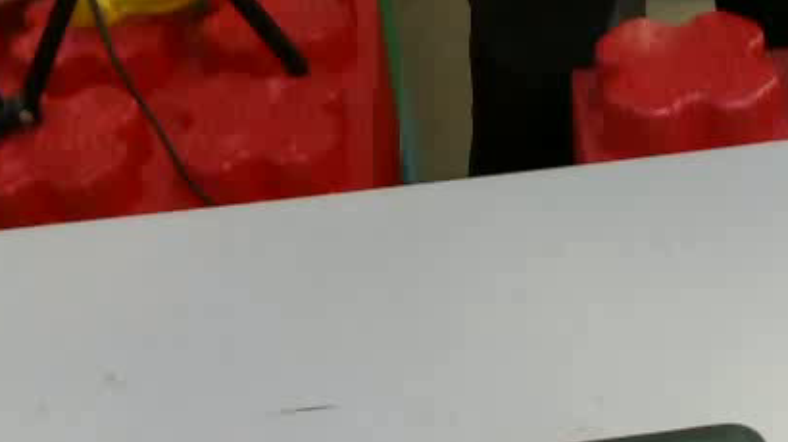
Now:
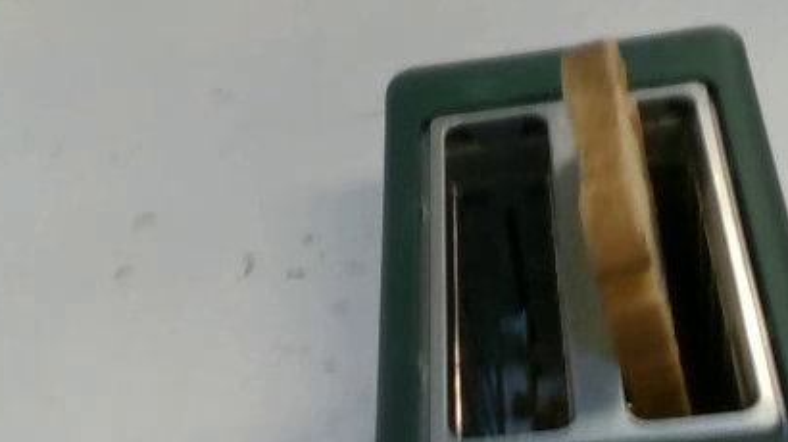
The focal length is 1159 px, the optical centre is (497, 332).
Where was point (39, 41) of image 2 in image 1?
out of view
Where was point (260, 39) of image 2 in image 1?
[161, 313]
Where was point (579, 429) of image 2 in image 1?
out of view
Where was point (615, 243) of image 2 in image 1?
out of view
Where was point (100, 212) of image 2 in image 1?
out of view
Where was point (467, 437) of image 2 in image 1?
out of view
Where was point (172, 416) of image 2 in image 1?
out of view
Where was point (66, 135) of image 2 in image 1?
out of view
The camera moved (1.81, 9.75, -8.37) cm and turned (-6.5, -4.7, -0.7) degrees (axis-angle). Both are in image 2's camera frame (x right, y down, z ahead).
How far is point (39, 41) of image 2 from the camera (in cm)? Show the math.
Same point in image 1: out of view, so can't triangulate
Depth ≈ 76.2 cm
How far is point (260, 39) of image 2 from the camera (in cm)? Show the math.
Same point in image 1: (161, 313)
Lens distortion: small
Corrected for the turn = (161, 313) rotated by (6.5, 4.7, 0.7) degrees = (261, 179)
Disparity in y = 179 − 39 = 140 px
Pixels from centre = 179 − 332 = -153 px
Depth = (focal length × move down − pixels from centre × move ahead) / disparity = (1159 × 9.75 − (-153) × (-8.37)) / 140 = (11300.25 − 1280.61) / 140 = 10019.64 / 140 = 71.6 cm
